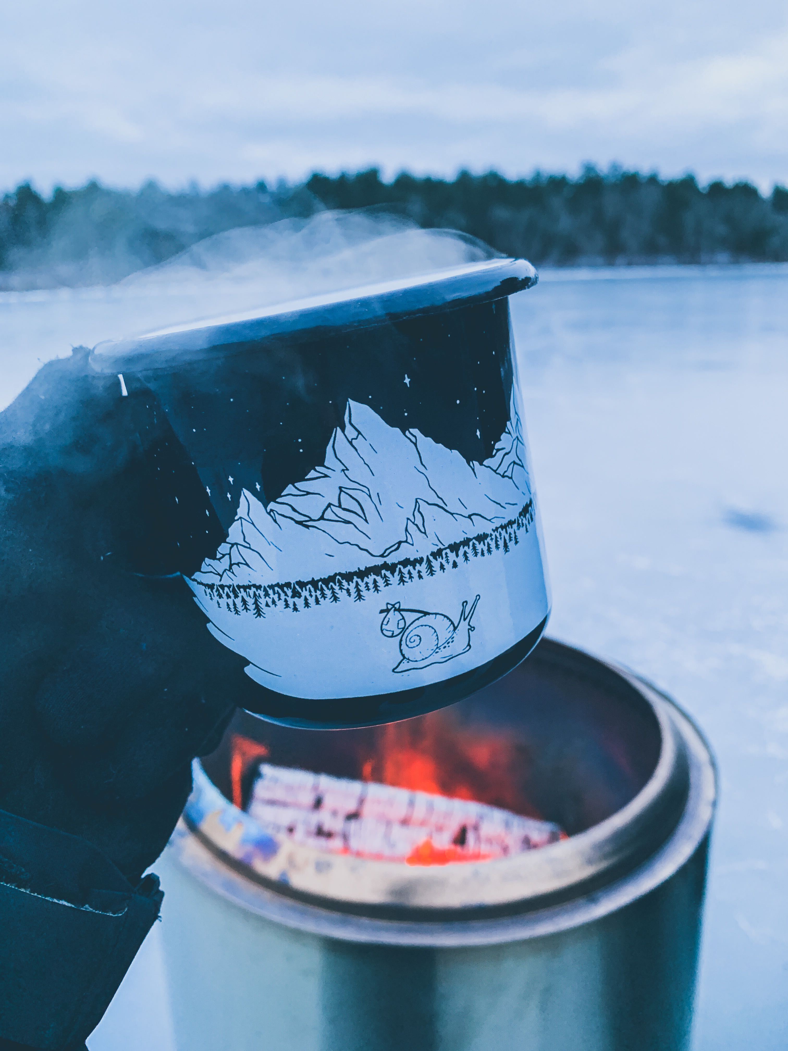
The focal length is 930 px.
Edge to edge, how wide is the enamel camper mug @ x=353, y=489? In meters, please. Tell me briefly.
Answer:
Best guess: 0.086 m.
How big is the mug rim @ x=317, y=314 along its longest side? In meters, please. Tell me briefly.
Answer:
0.086 m.
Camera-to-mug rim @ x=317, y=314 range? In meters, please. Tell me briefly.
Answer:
About 0.172 m.
